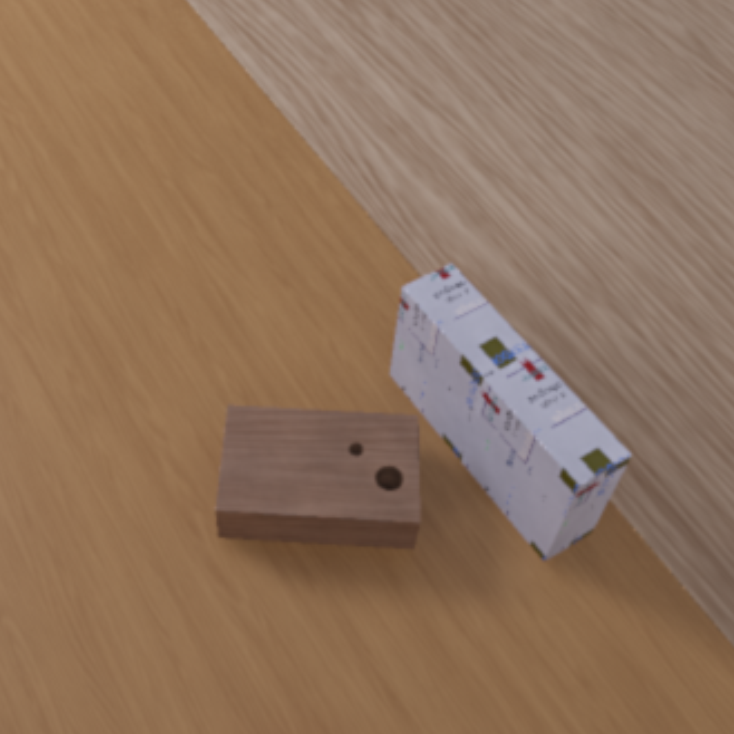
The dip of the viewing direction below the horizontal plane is 54°.
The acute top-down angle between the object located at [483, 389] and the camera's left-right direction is 56°.
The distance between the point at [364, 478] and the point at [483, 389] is 12cm.
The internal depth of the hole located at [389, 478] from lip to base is 3cm.
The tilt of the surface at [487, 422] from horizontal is 90°.
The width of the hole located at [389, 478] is 2cm.
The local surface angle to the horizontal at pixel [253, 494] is 0°.
